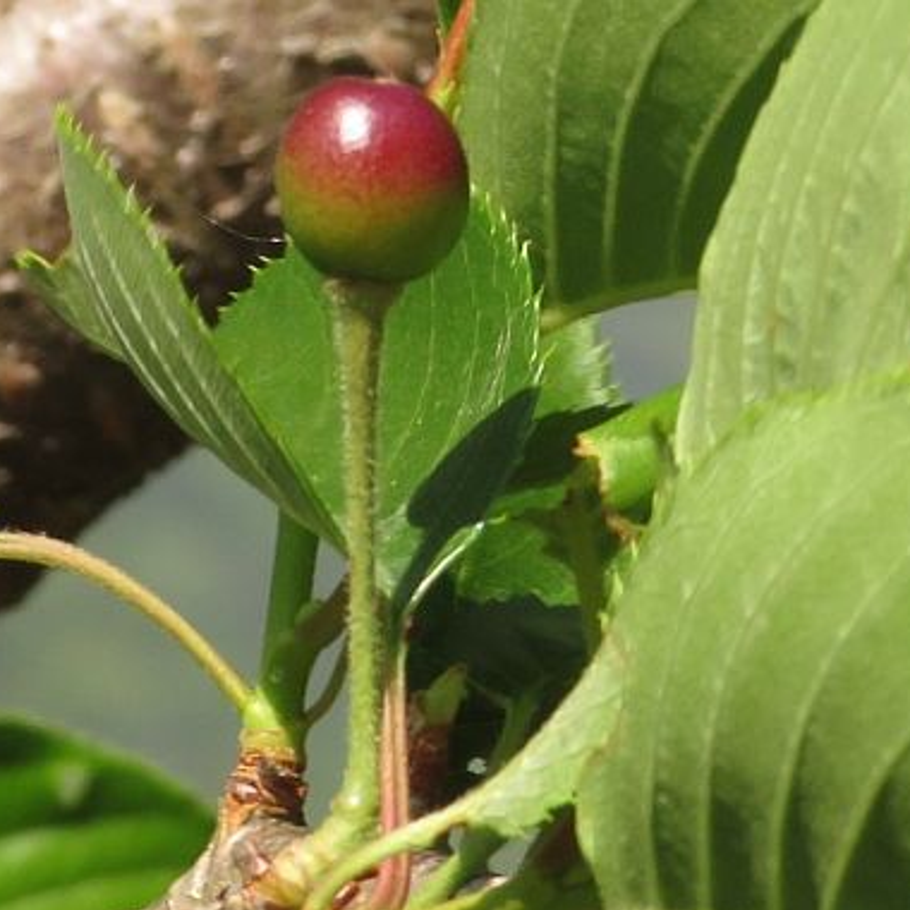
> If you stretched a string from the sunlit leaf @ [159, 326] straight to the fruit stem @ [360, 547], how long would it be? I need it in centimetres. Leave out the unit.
1.4
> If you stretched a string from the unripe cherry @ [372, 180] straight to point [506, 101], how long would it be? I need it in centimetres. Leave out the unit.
2.7
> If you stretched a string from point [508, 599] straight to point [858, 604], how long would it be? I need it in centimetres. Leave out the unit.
7.0
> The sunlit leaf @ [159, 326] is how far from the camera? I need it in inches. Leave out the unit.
7.0
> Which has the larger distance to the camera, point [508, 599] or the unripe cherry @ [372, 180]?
point [508, 599]
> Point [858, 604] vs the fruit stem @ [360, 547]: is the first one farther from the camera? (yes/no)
No.
